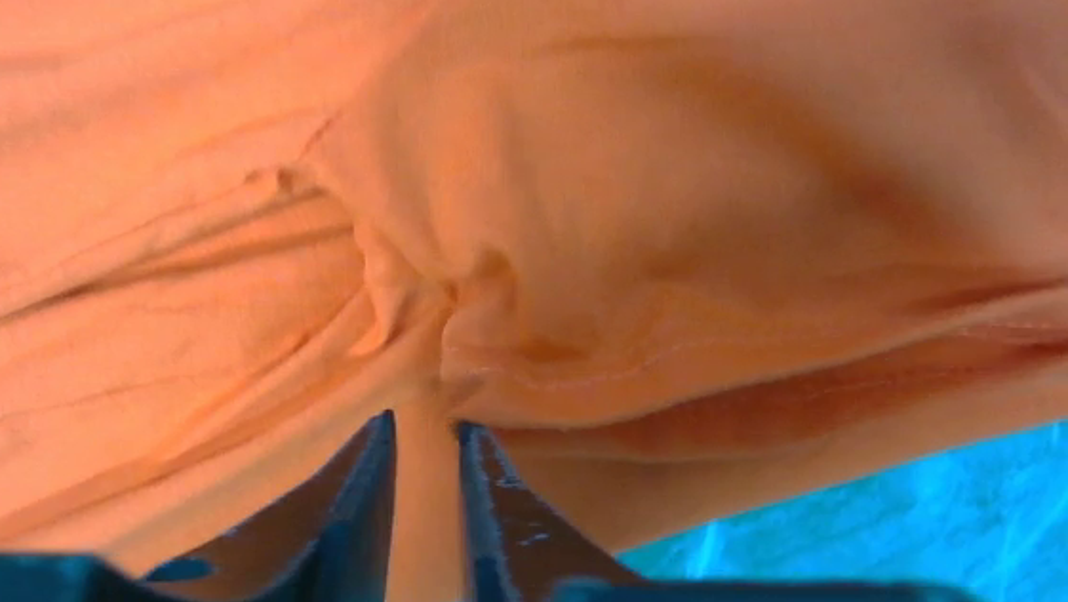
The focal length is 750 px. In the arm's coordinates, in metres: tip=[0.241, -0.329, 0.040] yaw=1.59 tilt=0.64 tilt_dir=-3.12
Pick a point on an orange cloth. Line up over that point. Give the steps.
Orange cloth: at (663, 181)
Where the gripper would land: (430, 407)
Error right in the picture ≈ 0.047 m
Error up in the picture ≈ 0.049 m
Picture right, in the arm's axes = (cos(yaw), sin(yaw)) = (cos(1.59), sin(1.59)) = (-0.019, 1.000)
Picture up, in the arm's axes = (-sin(yaw), cos(yaw)) = (-1.000, -0.019)
Move = error right × picture right + error up × picture up = 0.047 × (-0.019, 1.000) + 0.049 × (-1.000, -0.019) = (-0.050, 0.046) m
Goal = tip + move = (0.241, -0.329) + (-0.050, 0.046) = (0.191, -0.283) m
Length of the move = √((-0.050)² + 0.046²) = 0.068 m
Lined up to begin with (within 0.02 m)? 0.068 ≥ 0.02, so no
